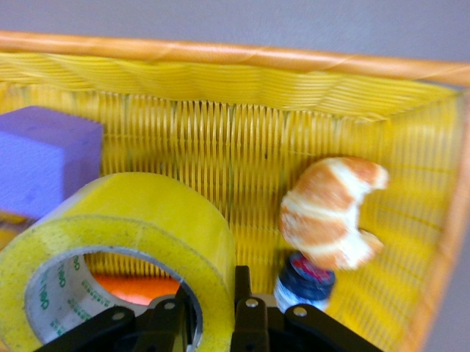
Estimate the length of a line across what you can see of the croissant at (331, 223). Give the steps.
Physical size ≈ 9.2 cm
Edges: (327, 269), (338, 157)
Size in pixels = √((338 − 327)² + (269 − 157)²) = 113 px
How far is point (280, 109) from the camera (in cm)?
22.4
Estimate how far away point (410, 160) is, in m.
0.208
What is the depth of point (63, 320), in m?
0.138
